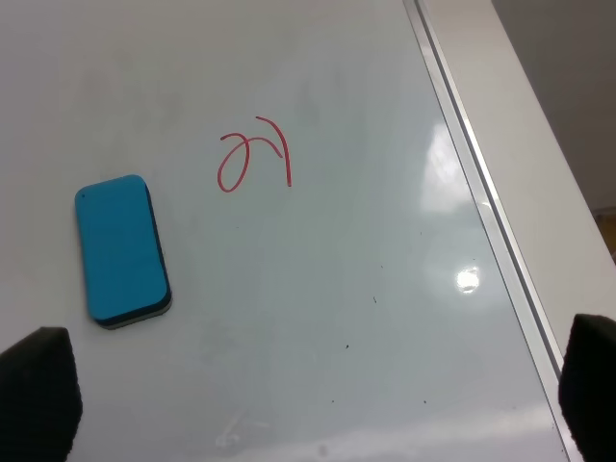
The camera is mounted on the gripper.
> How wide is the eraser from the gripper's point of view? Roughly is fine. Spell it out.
two inches
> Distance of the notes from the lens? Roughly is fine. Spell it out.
eighteen inches
